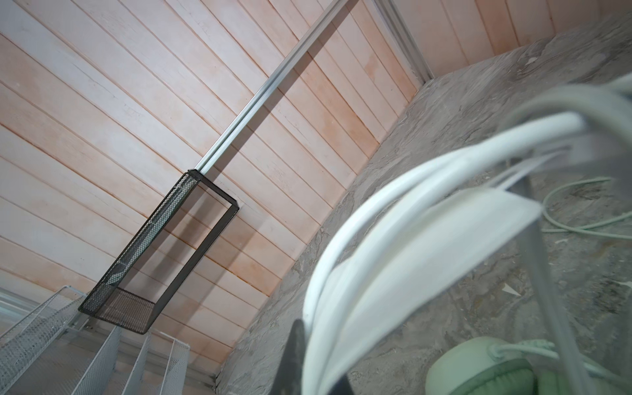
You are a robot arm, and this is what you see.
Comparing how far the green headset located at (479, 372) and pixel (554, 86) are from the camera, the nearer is the green headset located at (479, 372).
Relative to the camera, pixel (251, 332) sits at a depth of 646 millimetres.
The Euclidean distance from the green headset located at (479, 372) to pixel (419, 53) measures 874 millimetres.
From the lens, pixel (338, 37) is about 695 millimetres away.
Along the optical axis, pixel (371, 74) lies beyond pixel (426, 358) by 447 millimetres.
